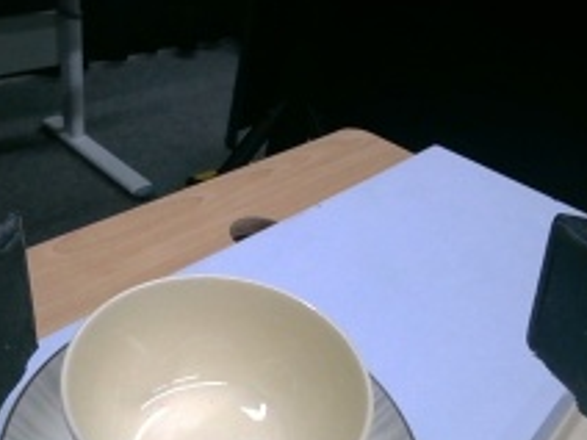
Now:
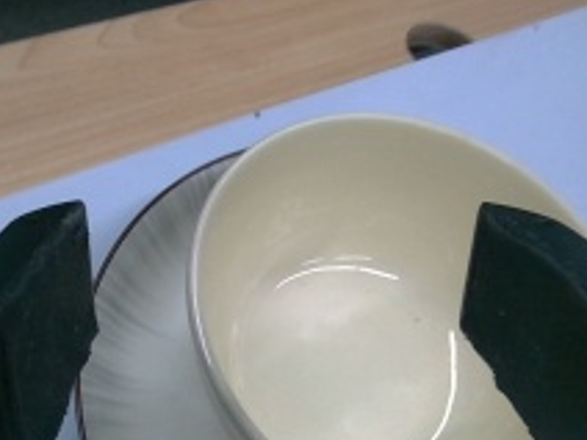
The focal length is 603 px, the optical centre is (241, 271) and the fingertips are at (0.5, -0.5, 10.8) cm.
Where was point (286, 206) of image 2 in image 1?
[136, 346]
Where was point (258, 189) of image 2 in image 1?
[112, 333]
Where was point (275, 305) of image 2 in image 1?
[143, 423]
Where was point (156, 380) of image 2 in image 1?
out of view
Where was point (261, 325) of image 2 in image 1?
[135, 438]
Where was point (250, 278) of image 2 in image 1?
[120, 404]
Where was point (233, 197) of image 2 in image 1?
[93, 337]
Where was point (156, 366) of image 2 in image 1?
out of view
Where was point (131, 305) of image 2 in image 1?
out of view
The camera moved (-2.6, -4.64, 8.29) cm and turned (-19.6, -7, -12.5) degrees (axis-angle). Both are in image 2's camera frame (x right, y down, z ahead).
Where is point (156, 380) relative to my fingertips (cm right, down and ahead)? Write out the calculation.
In image 1: out of view, so can't triangulate
Estimated depth: about 19.5 cm
Right of the camera = (x - centre x) * depth / focal length = (156 - 241) * 19.5 / 603 = -2.7 cm
Down from the camera = (y - centre y) * depth / focal length = (380 - 271) * 19.5 / 603 = 3.5 cm
From the fingertips = (right, down, depth) - fingertips = (-2.7, 3.5, 19.5) - (0.5, -0.5, 10.8) = (-3.2, 4.0, 8.7) cm
Between the fingers? no
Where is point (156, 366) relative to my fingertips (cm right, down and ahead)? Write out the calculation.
In image 1: out of view, so can't triangulate
Estimated depth: about 19.7 cm
Right of the camera = (x - centre x) * depth / focal length = (156 - 241) * 19.7 / 603 = -2.8 cm
Down from the camera = (y - centre y) * depth / focal length = (366 - 271) * 19.7 / 603 = 3.1 cm
From the fingertips = (right, down, depth) - fingertips = (-2.8, 3.1, 19.7) - (0.5, -0.5, 10.8) = (-3.3, 3.6, 8.9) cm
Between the fingers? no
